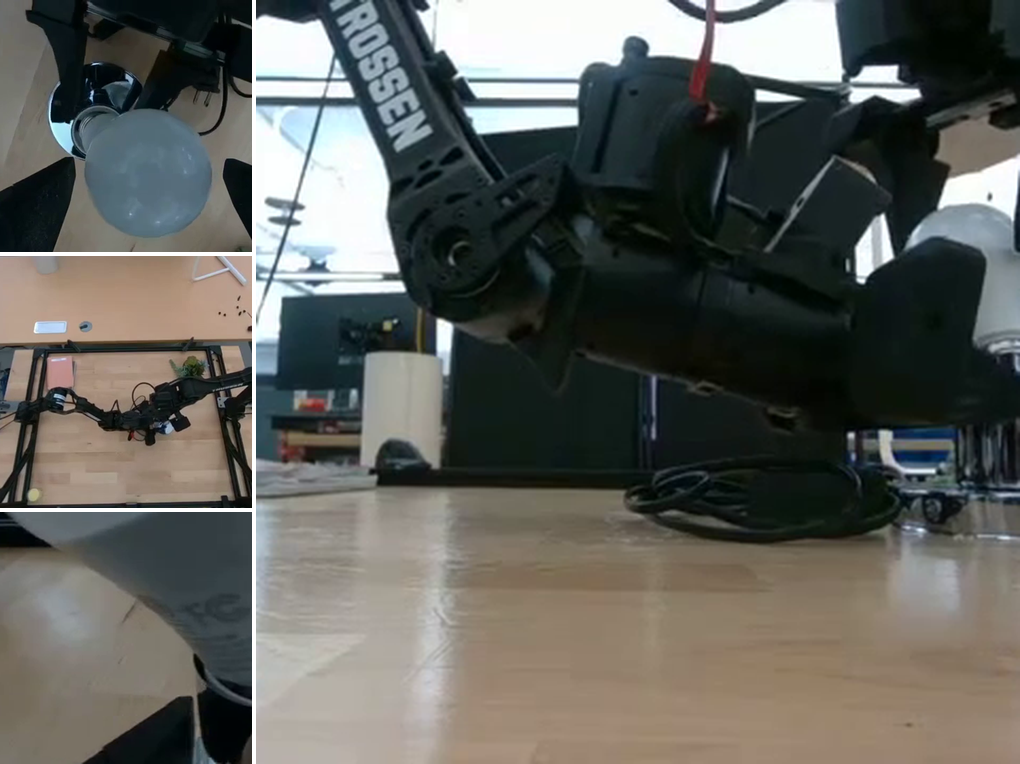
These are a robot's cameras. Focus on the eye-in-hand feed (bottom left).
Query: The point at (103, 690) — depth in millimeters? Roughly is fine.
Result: 218
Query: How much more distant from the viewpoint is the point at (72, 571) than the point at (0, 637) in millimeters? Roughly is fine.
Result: 76
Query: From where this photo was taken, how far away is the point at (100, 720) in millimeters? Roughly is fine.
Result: 199
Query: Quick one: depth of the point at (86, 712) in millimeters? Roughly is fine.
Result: 206
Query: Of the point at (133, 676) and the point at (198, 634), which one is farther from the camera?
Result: point at (133, 676)
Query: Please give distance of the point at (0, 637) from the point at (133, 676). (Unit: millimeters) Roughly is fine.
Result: 99
